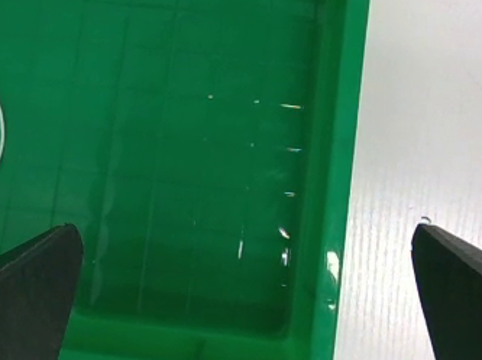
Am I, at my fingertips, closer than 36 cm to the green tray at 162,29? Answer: Yes
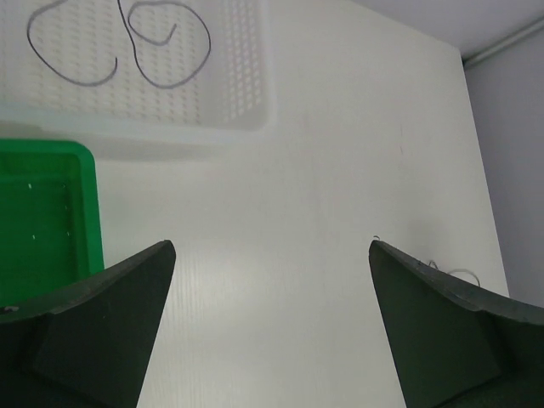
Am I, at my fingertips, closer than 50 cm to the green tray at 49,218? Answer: Yes
